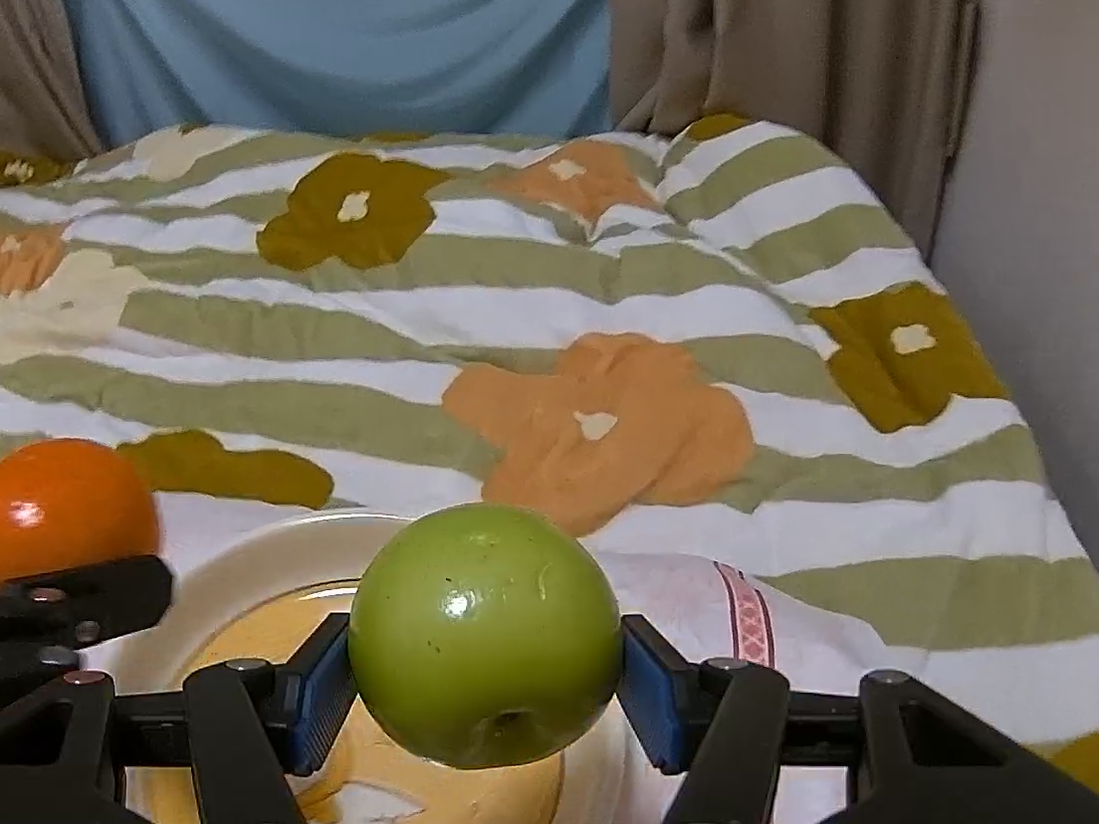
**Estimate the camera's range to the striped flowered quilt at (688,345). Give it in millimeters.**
~711 mm.

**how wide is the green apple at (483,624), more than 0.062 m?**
No.

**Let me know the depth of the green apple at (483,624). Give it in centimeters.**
~11.6 cm.

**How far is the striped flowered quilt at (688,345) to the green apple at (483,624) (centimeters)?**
~64.4 cm.

